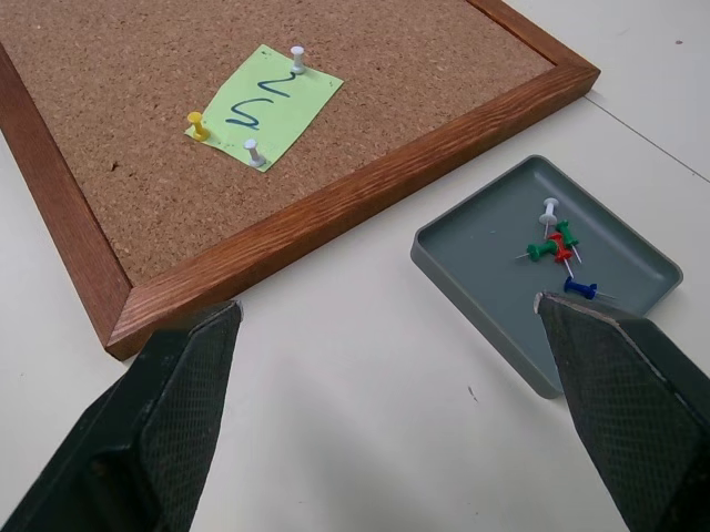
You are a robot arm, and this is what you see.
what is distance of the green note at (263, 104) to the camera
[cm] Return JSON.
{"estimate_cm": 22.9}
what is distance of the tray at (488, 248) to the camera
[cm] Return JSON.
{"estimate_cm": 20.9}
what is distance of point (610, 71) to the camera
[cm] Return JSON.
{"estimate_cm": 27.7}
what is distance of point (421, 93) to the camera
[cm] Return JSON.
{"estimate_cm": 24.3}
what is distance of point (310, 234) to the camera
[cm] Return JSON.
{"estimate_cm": 19.4}
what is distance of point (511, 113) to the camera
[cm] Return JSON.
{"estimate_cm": 23.8}
